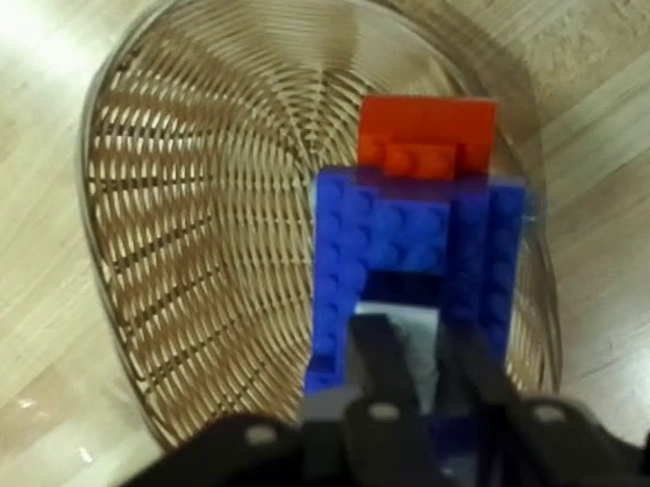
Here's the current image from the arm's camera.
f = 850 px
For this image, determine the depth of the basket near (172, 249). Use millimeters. About 255 millimeters from the camera.
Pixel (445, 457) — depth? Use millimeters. Roughly 155 millimeters from the viewpoint.
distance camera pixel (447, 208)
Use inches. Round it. Approximately 6 inches.
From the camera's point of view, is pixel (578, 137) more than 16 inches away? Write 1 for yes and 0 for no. 0
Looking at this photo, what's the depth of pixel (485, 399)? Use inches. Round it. 5 inches from the camera.
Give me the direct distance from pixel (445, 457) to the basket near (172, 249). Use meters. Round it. approx 0.13 meters
